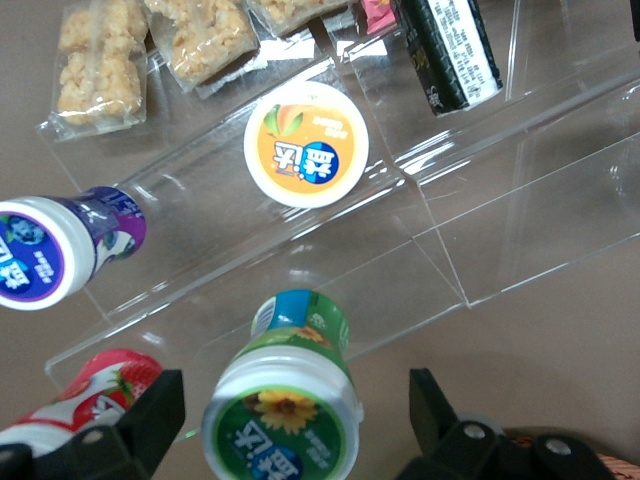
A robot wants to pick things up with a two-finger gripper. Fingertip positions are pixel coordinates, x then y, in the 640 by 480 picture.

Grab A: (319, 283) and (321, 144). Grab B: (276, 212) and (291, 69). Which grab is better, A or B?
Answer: B

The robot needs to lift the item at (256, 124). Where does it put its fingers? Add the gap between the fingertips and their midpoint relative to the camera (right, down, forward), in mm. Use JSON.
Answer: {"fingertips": [[308, 68], [310, 218]], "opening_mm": 75, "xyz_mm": [-8, -48, 197]}

